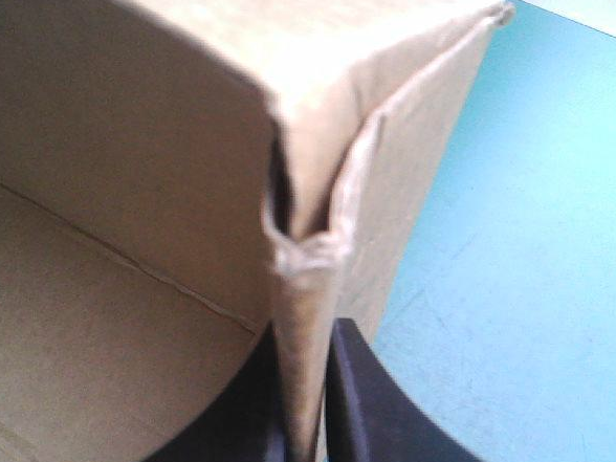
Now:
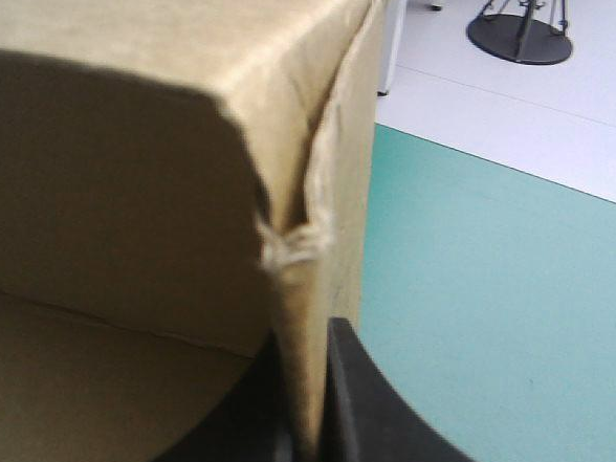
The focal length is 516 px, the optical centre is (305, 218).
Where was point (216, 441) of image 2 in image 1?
on the gripper
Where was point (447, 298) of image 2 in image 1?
out of view
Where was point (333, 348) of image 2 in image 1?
on the gripper
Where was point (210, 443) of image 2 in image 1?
on the gripper
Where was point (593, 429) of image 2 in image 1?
out of view
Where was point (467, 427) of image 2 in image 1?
out of view
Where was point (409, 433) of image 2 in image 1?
on the gripper
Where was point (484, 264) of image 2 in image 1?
out of view
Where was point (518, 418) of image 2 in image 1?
out of view
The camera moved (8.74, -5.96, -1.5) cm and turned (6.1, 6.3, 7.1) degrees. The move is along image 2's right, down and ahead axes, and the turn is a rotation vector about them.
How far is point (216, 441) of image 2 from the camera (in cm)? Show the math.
Same point in image 1: it moves with the camera, so can't triangulate
Estimated depth: about 7.1 cm
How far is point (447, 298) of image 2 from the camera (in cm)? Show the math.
Same point in image 1: out of view, so can't triangulate
Estimated depth: about 38.7 cm
